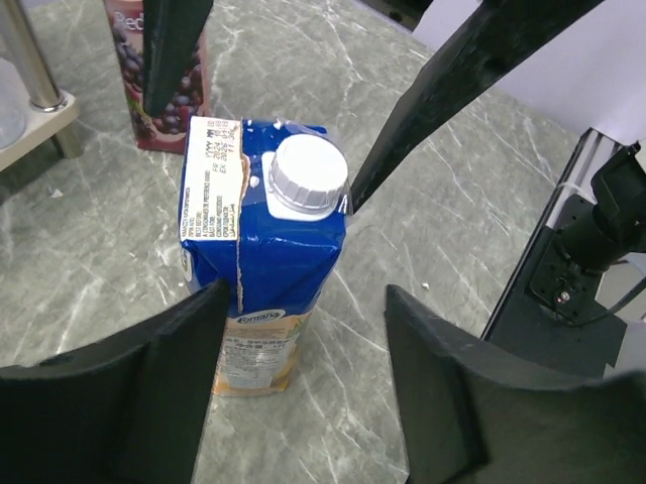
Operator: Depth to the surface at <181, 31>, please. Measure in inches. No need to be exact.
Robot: about 6 in
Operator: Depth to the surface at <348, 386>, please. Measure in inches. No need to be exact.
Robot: about 14 in
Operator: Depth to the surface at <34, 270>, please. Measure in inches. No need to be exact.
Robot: about 13 in
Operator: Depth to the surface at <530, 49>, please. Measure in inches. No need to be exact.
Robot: about 4 in
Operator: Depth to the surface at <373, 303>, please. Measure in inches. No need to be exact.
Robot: about 16 in
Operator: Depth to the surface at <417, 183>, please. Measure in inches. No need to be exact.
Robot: about 20 in
